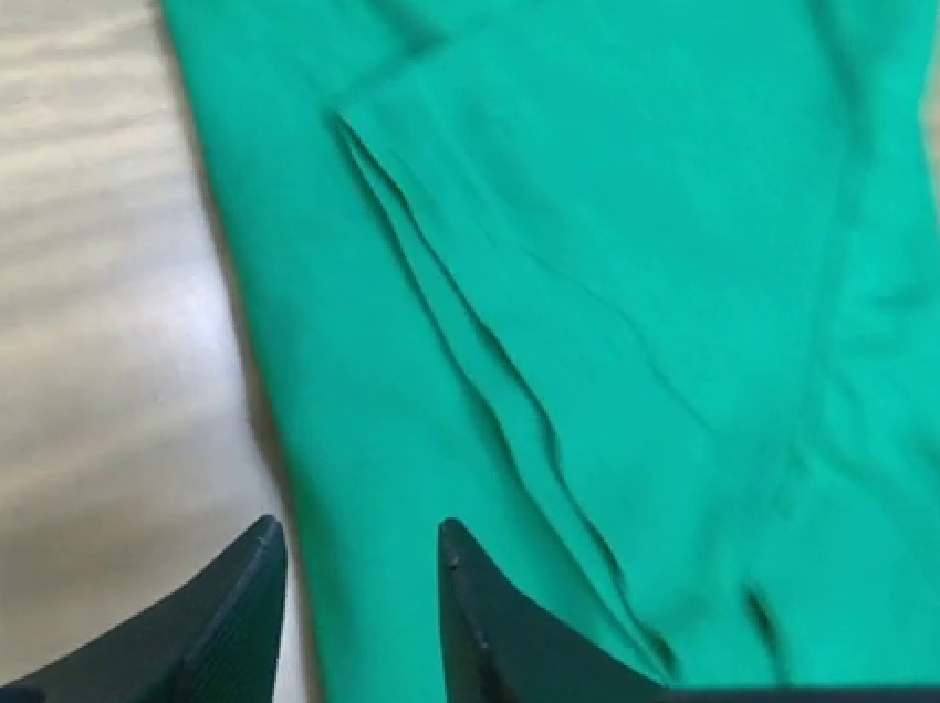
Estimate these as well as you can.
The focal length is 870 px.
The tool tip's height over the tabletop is 53mm.
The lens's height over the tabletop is 189mm.
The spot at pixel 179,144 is 0mm above the tabletop.
